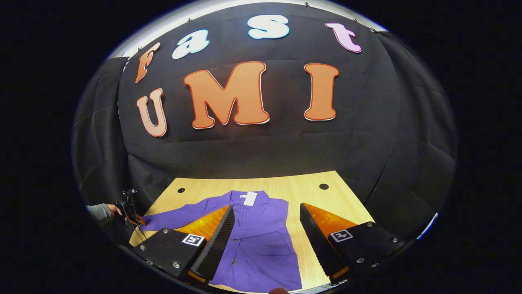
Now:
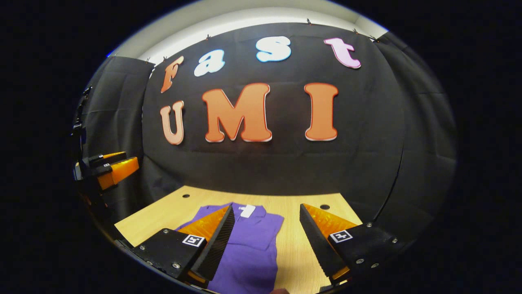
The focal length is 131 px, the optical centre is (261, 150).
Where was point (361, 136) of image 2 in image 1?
[358, 118]
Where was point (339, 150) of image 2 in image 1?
[337, 130]
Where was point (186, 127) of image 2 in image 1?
[168, 116]
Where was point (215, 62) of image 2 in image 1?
[197, 42]
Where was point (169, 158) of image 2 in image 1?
[154, 151]
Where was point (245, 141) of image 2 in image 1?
[239, 125]
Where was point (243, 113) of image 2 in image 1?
[235, 94]
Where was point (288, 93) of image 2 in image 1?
[286, 72]
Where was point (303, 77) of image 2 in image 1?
[303, 56]
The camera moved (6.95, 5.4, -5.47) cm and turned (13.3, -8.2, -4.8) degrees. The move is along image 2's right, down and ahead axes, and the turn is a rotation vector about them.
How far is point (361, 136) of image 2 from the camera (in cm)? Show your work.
In image 1: (358, 118)
Lens distortion: too large to triangulate
Depth by eye ≈ 53.4 cm
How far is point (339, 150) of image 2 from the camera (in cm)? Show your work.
In image 1: (337, 130)
Lens distortion: too large to triangulate
Depth by eye ≈ 58.6 cm
